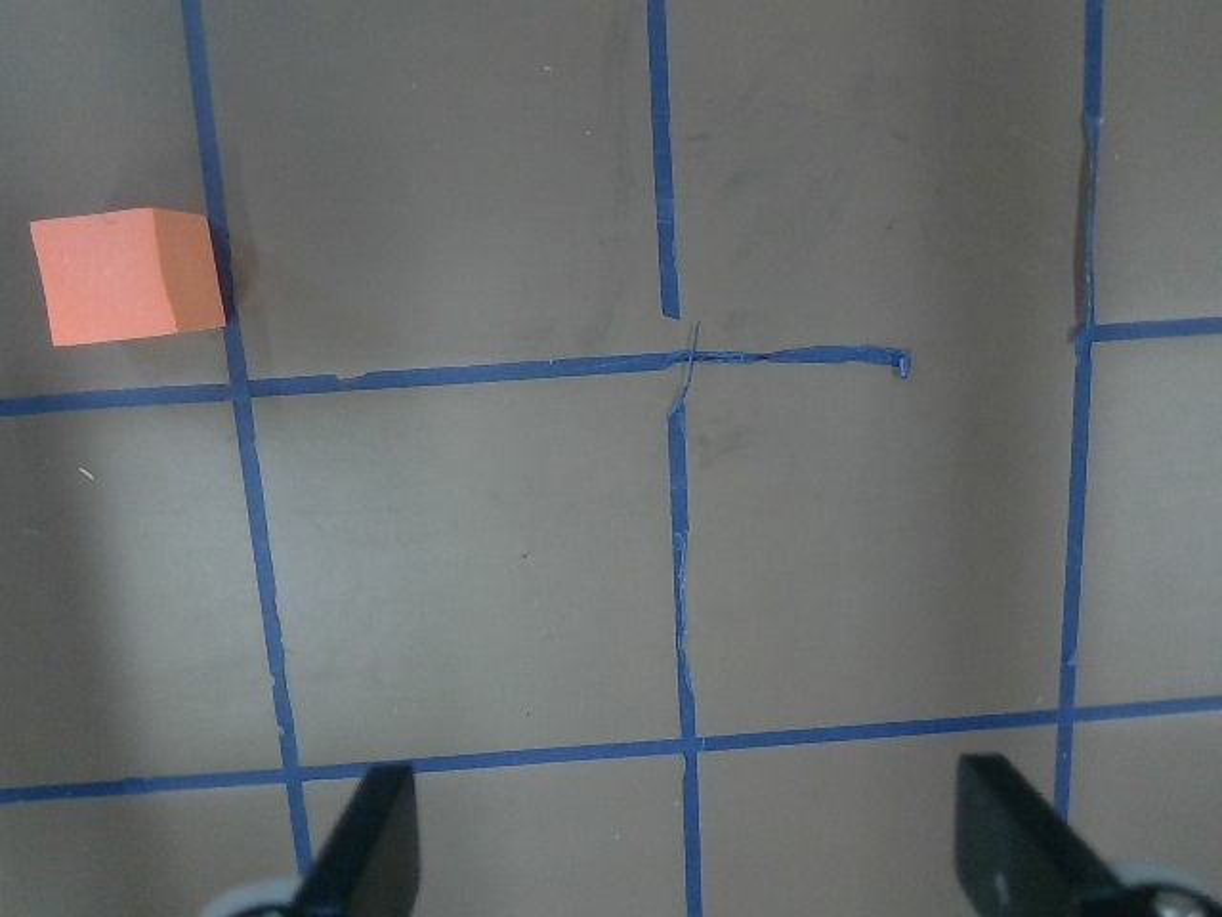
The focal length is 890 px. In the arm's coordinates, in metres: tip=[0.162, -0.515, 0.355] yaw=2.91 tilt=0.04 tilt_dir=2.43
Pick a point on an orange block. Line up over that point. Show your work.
Orange block: pixel (128, 276)
Where the gripper would land: (616, 486)
Offset right in the picture ≈ -0.232 m
Offset up in the picture ≈ 0.120 m
Picture right, in the arm's axes = (cos(yaw), sin(yaw)) = (cos(2.91), sin(2.91)) = (-0.973, 0.230)
Picture up, in the arm's axes = (-sin(yaw), cos(yaw)) = (-0.230, -0.973)
Move = offset right · picture right + offset up · picture up = -0.232 · (-0.973, 0.230) + 0.120 · (-0.230, -0.973) = (0.198, -0.170) m
Target = tip + move = (0.162, -0.515) + (0.198, -0.170) = (0.360, -0.685) m
Distance to move = √(0.198² + (-0.170)²) = 0.261 m
Lined up already (within 0.02 m)? 0.261 ≥ 0.02, so no
